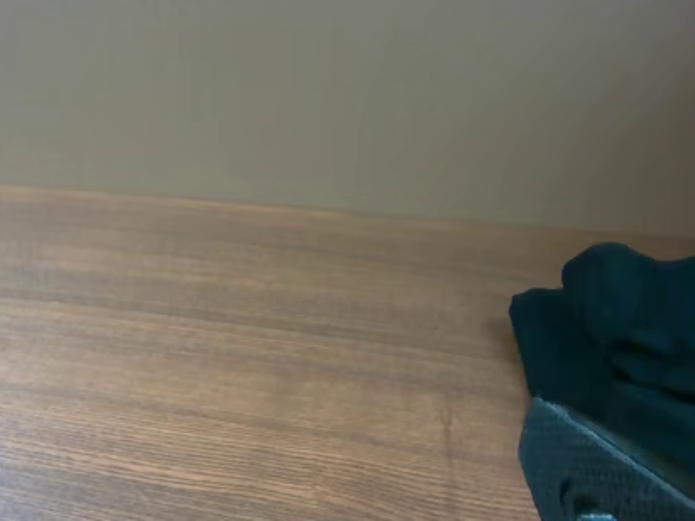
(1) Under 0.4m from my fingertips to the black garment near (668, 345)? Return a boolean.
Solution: true
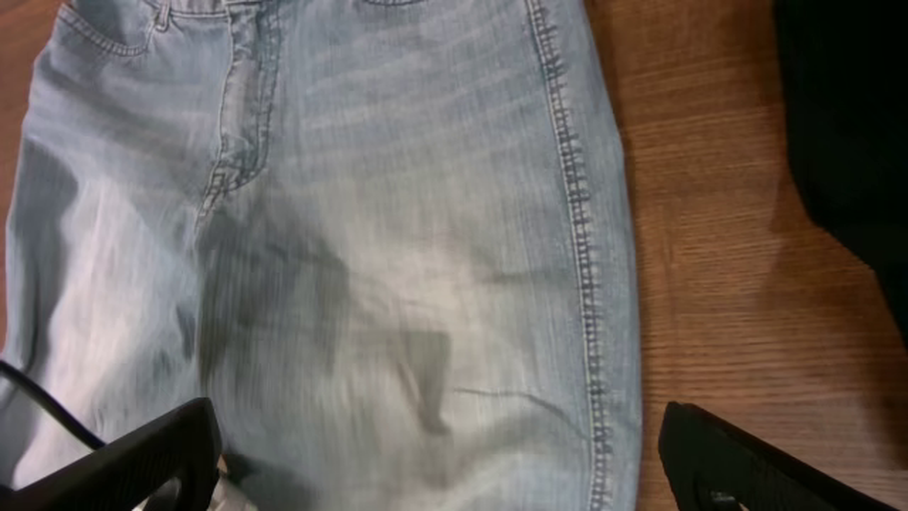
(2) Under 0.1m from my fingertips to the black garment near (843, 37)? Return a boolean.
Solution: false
